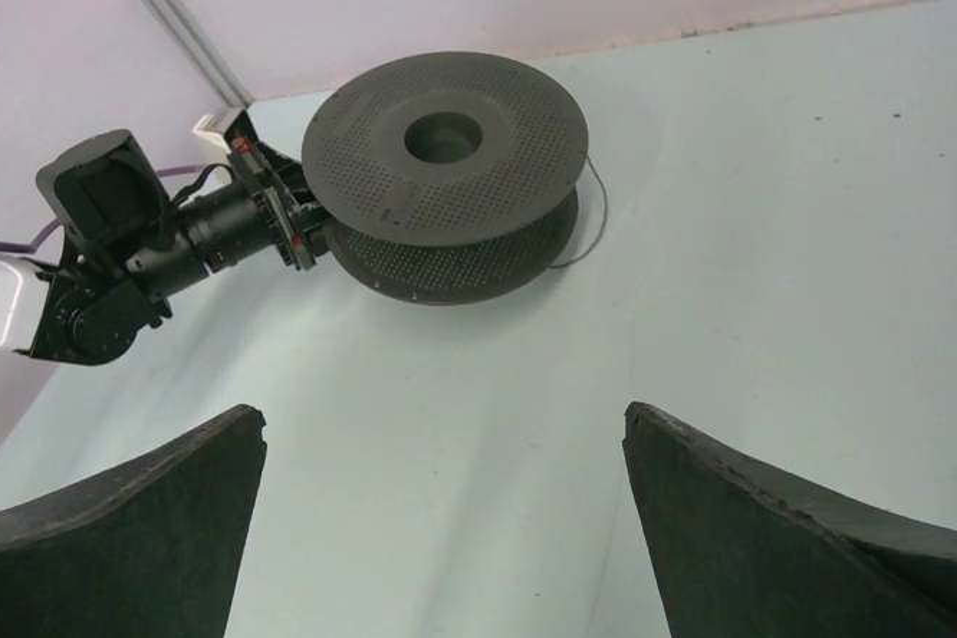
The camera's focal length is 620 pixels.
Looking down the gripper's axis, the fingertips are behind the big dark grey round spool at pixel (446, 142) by 12.5 in.
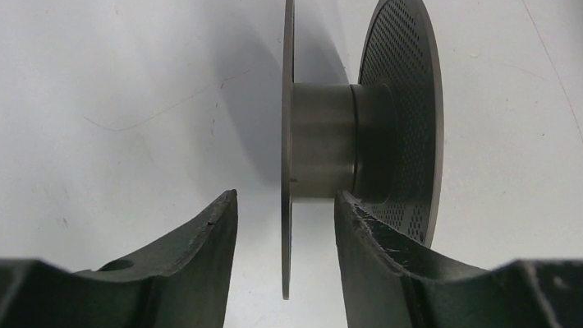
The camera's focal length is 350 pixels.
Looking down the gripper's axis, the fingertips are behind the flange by 2.4 in.
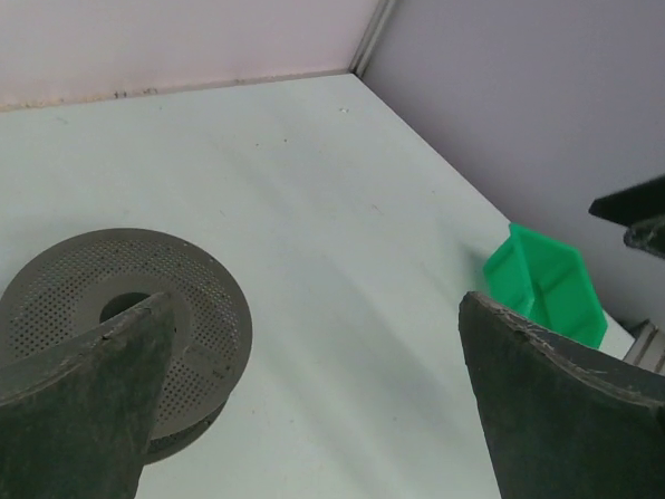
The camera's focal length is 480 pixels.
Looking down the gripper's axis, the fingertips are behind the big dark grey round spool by 6.8 in.
